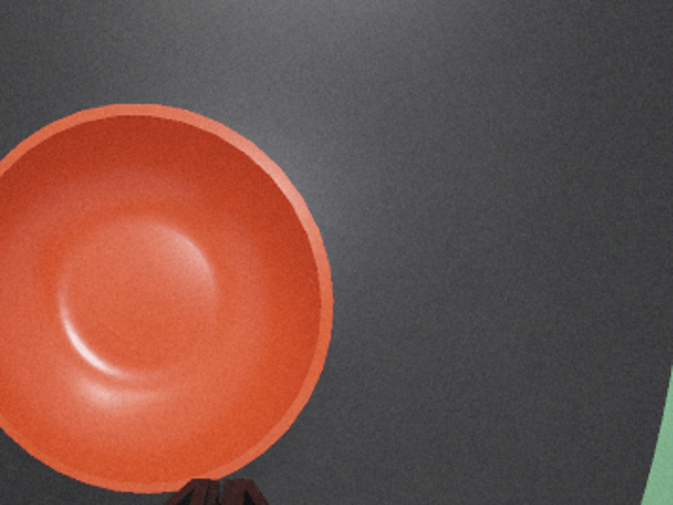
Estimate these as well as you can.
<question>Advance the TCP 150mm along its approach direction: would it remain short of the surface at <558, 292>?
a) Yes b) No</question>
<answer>b) No</answer>
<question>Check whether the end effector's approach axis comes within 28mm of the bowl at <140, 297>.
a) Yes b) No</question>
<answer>b) No</answer>
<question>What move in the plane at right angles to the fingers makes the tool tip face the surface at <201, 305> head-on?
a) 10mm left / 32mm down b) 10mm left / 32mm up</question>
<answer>b) 10mm left / 32mm up</answer>
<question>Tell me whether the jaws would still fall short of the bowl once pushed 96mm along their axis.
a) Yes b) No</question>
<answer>b) No</answer>
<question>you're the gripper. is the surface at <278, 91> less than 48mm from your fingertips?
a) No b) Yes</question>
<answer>a) No</answer>
